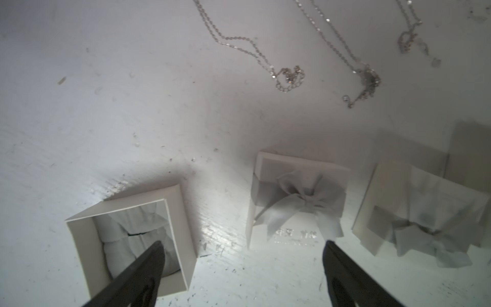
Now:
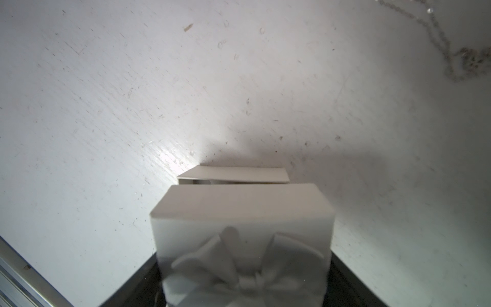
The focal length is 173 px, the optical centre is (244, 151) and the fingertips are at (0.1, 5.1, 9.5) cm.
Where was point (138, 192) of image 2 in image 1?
[45, 244]
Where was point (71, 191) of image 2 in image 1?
out of view
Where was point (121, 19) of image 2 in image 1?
out of view
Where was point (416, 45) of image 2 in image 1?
[252, 70]
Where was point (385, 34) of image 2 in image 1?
[229, 66]
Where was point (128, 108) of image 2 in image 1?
[14, 164]
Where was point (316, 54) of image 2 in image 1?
[182, 87]
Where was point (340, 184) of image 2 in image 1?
[227, 186]
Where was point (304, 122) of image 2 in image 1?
[186, 143]
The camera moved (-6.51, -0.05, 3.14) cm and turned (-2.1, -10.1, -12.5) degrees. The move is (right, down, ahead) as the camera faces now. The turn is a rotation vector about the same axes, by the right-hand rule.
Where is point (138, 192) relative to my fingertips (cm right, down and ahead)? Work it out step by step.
Match in image 1: (45, 244)
Lens distortion: small
Without the rotation = (45, 244) rotated by (2.1, 10.1, 12.5) degrees = (95, 188)
Disparity in x = 95 − 138 = -43 px
Pixels from centre = 95 − 244 = -149 px
Depth = (focal length × move right − pixels from centre × move ahead) / disparity = (173 × (-6.51) − (-149) × 3.14) / (-43) = (-1126.23 − (-467.86)) / (-43) = -658.37 / (-43) = 15.3 cm
Right of the camera ≈ -9.3 cm
Down from the camera ≈ 3.4 cm
From the fingertips = (right, down, depth) − fingertips = (-9.3, 3.4, 15.3) − (0.1, 5.1, 9.5) = (-9.4, -1.7, 5.8) cm
If I closed now, would that point be between the fingertips? no
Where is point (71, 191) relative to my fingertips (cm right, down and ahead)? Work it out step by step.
Match in image 1: out of view, so can't triangulate
Depth ≈ 16.4 cm
Right of the camera ≈ -16.4 cm
Down from the camera ≈ 3.5 cm
From the fingertips = (right, down, depth) − fingertips = (-16.4, 3.5, 16.4) − (0.1, 5.1, 9.5) = (-16.5, -1.6, 6.9) cm
If I closed now, would that point be between the fingertips? no
